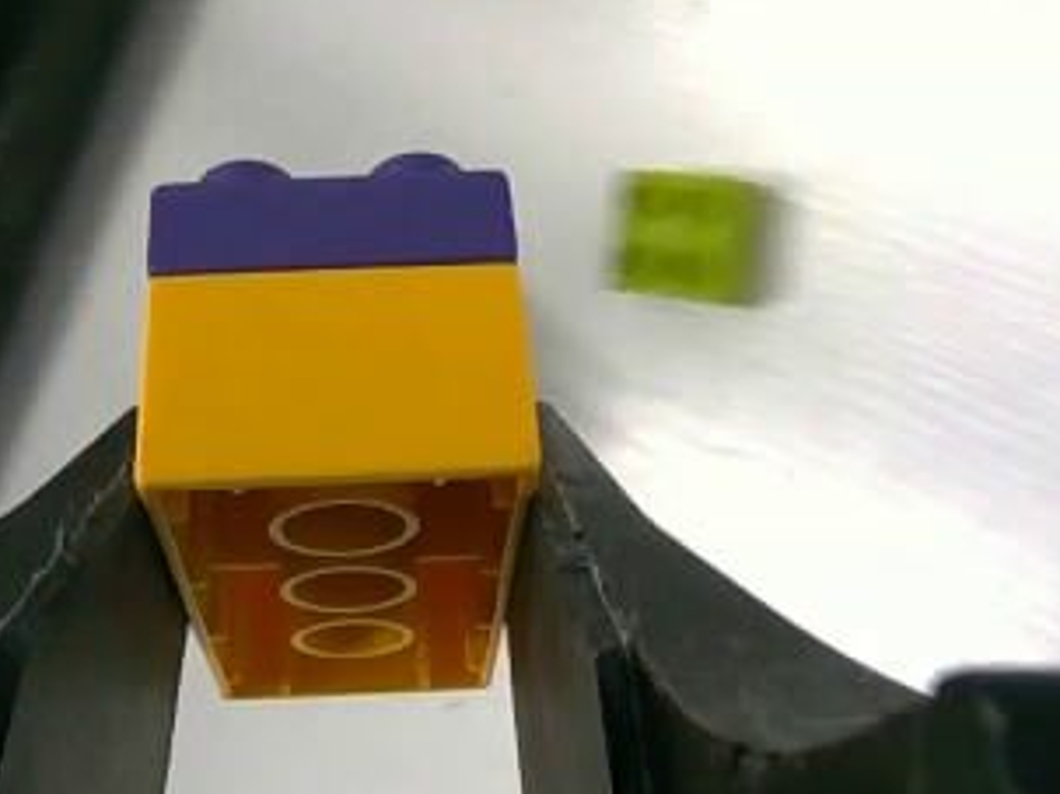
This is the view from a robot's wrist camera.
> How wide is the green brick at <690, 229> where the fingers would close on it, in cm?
3.8cm.
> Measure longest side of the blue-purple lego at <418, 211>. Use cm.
3.1cm.
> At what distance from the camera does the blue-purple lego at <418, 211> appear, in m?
0.121m.
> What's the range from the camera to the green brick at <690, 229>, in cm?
34.2cm.
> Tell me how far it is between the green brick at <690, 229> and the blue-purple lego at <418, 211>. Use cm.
23.2cm.
